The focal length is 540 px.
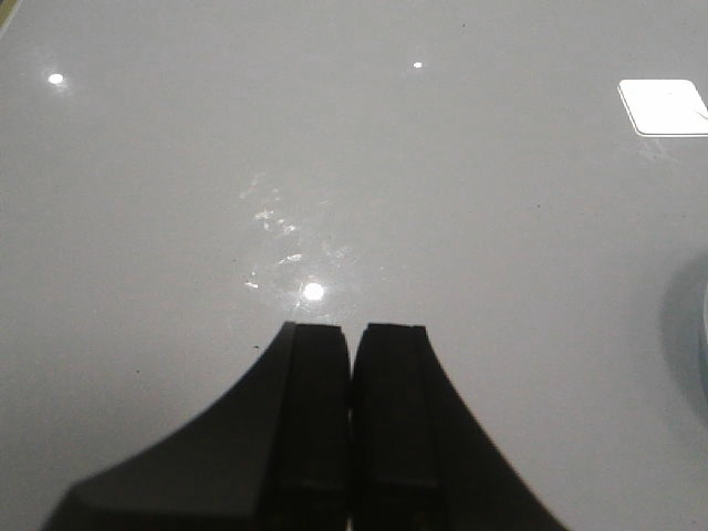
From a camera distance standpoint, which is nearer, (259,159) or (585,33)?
(259,159)

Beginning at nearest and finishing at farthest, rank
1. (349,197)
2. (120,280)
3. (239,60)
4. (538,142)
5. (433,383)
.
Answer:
(433,383)
(120,280)
(349,197)
(538,142)
(239,60)

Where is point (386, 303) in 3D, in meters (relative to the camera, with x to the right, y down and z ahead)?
(0.021, 0.042, 0.367)

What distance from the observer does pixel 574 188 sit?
426mm

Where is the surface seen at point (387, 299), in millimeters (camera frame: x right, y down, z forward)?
(22, 40, 369)

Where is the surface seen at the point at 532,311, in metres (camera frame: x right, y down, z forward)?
(0.119, 0.047, 0.364)

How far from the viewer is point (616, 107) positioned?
0.48 meters

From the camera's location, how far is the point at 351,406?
92 mm

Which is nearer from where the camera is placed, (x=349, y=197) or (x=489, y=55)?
(x=349, y=197)

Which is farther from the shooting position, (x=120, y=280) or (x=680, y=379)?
(x=120, y=280)

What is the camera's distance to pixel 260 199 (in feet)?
1.37

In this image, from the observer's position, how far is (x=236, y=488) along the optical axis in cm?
6.4

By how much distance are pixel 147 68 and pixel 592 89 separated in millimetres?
410

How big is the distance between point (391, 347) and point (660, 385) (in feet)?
0.99

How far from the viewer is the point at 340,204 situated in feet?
1.37

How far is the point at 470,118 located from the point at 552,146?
0.07 metres

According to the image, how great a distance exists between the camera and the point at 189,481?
2.54 inches

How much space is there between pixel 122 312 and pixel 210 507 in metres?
0.33

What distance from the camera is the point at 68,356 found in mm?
344

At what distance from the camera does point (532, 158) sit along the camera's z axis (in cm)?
44.5

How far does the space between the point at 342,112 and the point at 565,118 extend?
0.19 m

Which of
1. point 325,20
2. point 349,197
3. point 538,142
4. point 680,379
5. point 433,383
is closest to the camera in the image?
point 433,383

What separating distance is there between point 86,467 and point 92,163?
0.24 metres
